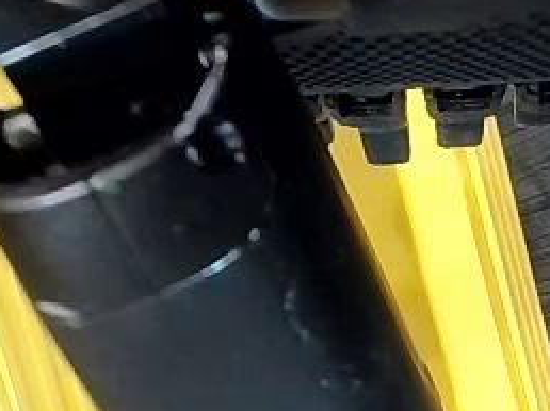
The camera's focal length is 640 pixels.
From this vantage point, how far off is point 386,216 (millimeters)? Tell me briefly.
The depth of point 386,216 is 659 mm.

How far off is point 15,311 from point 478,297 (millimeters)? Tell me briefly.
Taking depth into account, point 478,297 and point 15,311 are 394 mm apart.

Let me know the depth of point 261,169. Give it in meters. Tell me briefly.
The distance from the camera to point 261,169 is 0.058 m.

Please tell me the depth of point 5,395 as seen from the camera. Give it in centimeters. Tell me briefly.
The camera sees point 5,395 at a depth of 32.1 cm.

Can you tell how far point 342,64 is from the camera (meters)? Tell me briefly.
Point 342,64 is at a depth of 0.086 m.

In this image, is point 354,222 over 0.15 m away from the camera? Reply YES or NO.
NO

